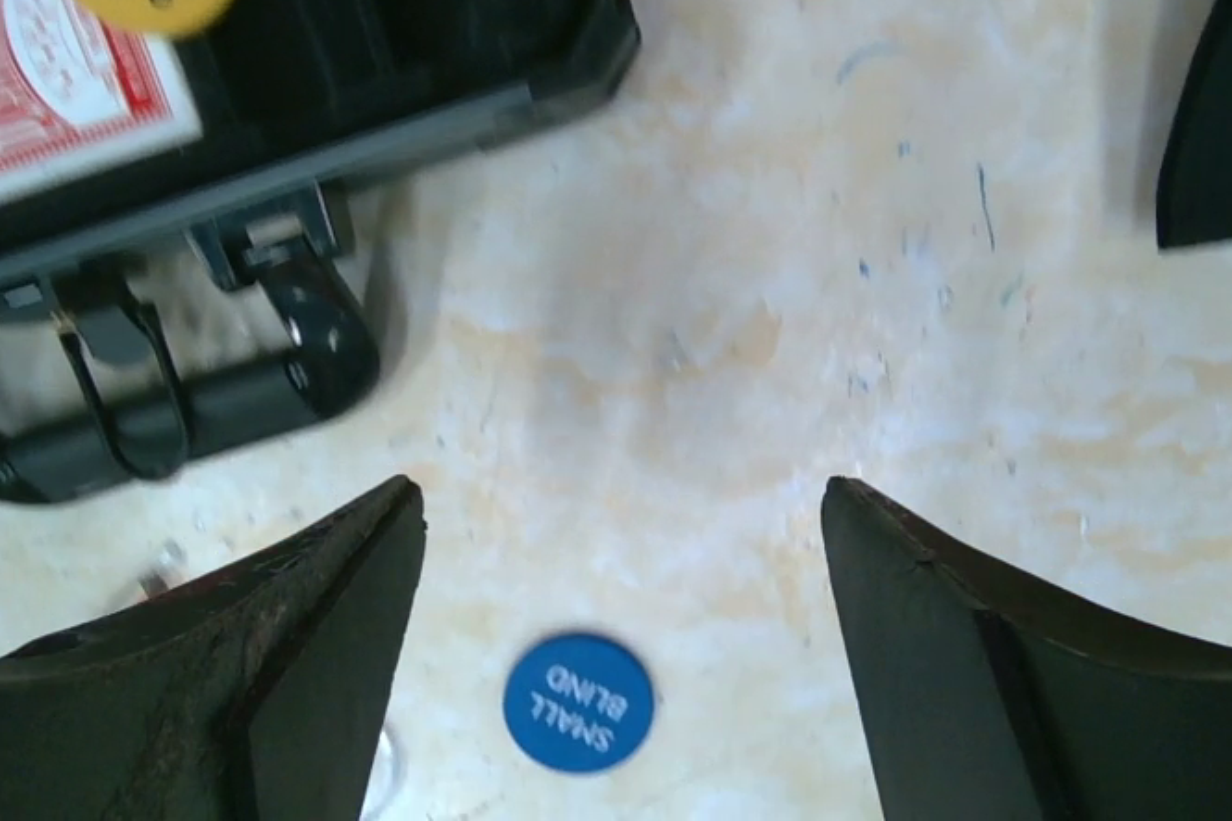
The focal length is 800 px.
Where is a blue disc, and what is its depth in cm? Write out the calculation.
Position in the image: (578, 701)
Edge pixels: (502, 703), (654, 703)
Apparent size = 654 - 502 = 152 px
Actual size: about 4.9 cm
Distance from the camera = focal length * actual size / apparent size = 800 * 4.9 / 152 = 25.8 cm
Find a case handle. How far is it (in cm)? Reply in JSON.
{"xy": [178, 395], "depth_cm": 22.0}
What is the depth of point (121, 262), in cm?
20.9
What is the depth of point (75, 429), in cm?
22.6
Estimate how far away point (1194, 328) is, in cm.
23.7
